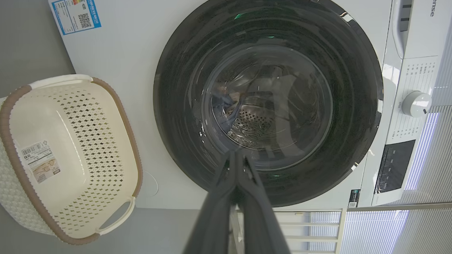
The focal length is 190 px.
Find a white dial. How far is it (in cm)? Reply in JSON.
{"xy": [416, 104], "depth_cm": 38.3}
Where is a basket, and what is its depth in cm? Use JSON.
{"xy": [64, 166], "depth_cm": 42.0}
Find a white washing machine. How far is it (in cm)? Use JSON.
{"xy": [243, 65], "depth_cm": 40.9}
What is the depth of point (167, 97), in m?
0.40
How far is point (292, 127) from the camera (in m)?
0.46
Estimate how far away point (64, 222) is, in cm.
35.7
